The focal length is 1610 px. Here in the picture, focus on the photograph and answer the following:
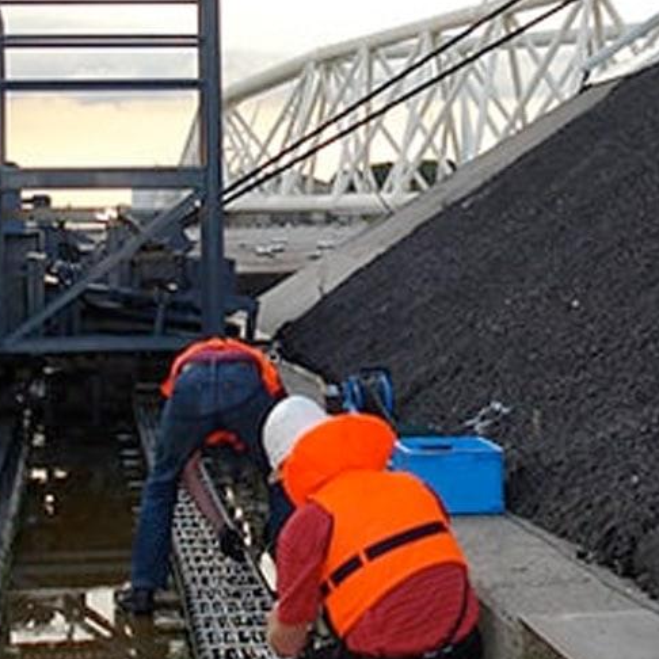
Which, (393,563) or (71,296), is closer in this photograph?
(393,563)

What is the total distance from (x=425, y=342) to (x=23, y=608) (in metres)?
2.94

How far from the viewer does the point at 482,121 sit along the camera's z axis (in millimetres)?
43617

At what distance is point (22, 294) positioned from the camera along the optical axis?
10.6 meters

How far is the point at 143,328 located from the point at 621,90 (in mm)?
4637

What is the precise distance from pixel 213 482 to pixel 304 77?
52.6 m

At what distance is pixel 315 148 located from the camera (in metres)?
12.1

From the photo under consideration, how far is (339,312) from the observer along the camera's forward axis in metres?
11.7

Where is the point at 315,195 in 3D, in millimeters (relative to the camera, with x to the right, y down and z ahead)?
(-459, -4308, 51693)

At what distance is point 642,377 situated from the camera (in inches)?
233

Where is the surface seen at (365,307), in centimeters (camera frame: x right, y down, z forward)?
(25, -16, 1121)

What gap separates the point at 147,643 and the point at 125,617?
1.19ft

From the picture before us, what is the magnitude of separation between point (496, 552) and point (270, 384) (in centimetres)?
174

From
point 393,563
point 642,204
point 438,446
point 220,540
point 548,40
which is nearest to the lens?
point 393,563

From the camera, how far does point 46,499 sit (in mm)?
9031

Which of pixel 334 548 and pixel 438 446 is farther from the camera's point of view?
pixel 438 446

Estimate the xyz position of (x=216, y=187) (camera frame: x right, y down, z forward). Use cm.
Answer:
(-74, -92, 1043)

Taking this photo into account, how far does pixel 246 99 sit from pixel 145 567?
58.9 metres

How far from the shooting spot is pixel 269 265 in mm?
20646

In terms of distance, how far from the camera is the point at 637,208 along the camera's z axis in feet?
27.2

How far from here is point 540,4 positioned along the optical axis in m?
37.5

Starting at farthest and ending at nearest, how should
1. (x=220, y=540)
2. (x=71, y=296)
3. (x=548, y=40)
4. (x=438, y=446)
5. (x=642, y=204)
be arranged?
(x=548, y=40)
(x=71, y=296)
(x=642, y=204)
(x=220, y=540)
(x=438, y=446)

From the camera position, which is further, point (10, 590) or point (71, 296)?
point (71, 296)
